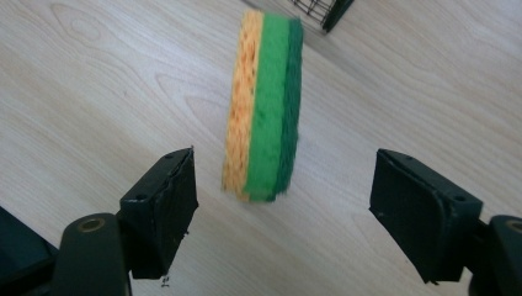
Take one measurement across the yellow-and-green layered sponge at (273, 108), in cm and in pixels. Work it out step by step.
Real span ≈ 2.7 cm
Opposite edges: (231, 103), (298, 111)
Span in pixels = √((298 − 231)² + (111 − 103)²) = 67 px
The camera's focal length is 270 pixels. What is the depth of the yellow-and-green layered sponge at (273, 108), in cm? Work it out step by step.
Distance from the camera = focal length × real span / span in pixels = 270 × 2.7 / 67 = 10.9 cm
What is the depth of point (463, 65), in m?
0.212
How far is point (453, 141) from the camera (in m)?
0.203
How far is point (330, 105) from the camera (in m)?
0.202
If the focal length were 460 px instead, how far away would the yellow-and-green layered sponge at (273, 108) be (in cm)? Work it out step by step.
Distance from the camera = focal length × real span / span in pixels = 460 × 2.7 / 67 = 18.5 cm
